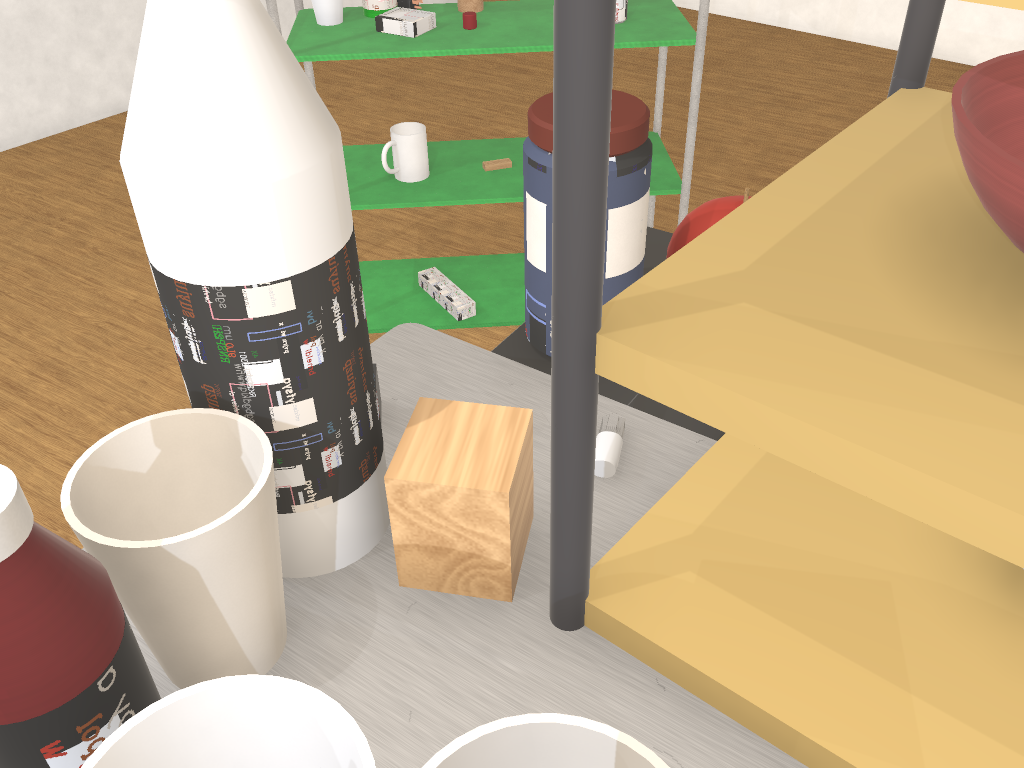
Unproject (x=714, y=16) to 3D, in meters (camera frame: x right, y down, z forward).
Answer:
(0.833, -1.511, 3.814)

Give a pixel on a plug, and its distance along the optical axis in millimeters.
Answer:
(609, 445), 459 millimeters

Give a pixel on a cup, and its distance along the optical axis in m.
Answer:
(202, 573), 0.313 m

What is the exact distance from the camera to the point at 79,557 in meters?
0.268

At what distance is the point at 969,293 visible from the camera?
0.312 m

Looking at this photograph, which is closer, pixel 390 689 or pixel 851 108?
pixel 390 689

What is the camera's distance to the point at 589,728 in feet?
0.847

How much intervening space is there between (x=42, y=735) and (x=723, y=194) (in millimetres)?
2438

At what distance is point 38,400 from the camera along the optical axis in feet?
6.059

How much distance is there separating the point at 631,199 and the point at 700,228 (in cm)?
6.6

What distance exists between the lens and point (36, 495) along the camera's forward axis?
1629mm

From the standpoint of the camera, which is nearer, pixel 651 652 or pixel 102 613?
pixel 102 613

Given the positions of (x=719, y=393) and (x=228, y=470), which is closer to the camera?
(x=719, y=393)

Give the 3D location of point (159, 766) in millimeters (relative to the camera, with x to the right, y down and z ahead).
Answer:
(-99, 107, 259)

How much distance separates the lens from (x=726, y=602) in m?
0.375

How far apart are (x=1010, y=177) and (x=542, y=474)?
251 millimetres

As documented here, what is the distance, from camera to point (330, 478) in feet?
1.255

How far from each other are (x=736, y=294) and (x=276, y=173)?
0.158m

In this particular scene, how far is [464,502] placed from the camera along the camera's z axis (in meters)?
0.366
